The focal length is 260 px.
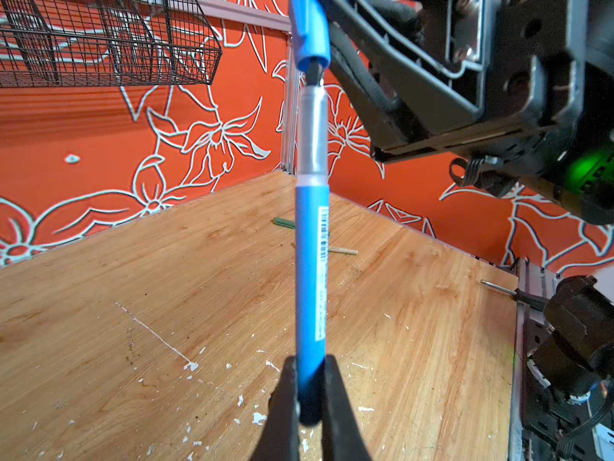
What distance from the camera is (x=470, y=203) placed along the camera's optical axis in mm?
640

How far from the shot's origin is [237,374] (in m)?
0.339

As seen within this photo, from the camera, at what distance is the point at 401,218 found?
76.6 cm

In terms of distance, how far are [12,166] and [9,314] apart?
8.70 inches

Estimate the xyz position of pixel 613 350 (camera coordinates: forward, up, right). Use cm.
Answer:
(28.6, -12.4, 34.0)

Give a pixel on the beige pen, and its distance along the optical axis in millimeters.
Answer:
(341, 250), 558 millimeters

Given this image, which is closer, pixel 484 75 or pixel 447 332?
pixel 484 75

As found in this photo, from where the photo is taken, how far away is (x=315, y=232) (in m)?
0.081

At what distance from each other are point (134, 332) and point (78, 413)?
0.313 ft

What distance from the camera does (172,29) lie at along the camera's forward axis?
0.498 meters

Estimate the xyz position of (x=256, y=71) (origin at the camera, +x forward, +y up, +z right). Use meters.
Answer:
(0.705, 0.413, -0.140)

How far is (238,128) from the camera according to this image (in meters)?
0.738

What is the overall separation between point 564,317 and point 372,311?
243 millimetres

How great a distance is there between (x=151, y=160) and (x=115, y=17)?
24.4cm

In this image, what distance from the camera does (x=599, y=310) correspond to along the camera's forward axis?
296 millimetres

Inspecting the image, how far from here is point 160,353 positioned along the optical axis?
349 millimetres

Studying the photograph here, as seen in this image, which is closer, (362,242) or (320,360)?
(320,360)

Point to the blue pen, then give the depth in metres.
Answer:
(310, 279), 0.083 metres

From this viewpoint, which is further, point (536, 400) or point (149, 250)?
point (149, 250)
